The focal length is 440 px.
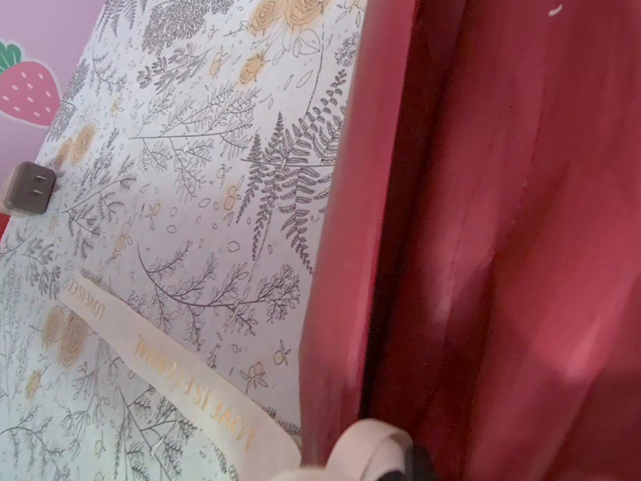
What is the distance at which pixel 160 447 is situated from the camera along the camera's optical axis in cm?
23.9

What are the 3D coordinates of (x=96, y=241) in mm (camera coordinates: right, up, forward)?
(-158, 0, 361)

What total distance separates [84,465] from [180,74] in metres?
0.247

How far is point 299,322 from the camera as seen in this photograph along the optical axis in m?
0.196

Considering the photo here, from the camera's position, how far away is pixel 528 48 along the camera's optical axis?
0.095m

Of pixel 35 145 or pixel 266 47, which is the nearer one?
pixel 266 47

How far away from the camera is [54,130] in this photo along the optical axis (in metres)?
0.514

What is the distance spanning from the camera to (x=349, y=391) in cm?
10.4

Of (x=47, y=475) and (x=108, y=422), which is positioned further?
(x=47, y=475)

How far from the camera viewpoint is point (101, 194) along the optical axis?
15.06 inches

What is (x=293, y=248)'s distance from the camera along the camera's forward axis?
8.31 inches

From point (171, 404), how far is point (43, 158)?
37.1 centimetres

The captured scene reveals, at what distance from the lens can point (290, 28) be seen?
0.266 meters

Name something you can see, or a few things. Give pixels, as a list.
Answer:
- wrap (632,184)

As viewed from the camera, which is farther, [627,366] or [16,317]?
[16,317]

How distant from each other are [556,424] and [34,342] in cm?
40.2

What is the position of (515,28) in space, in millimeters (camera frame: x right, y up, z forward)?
(48, 49, 98)

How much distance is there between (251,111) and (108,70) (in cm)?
26.0
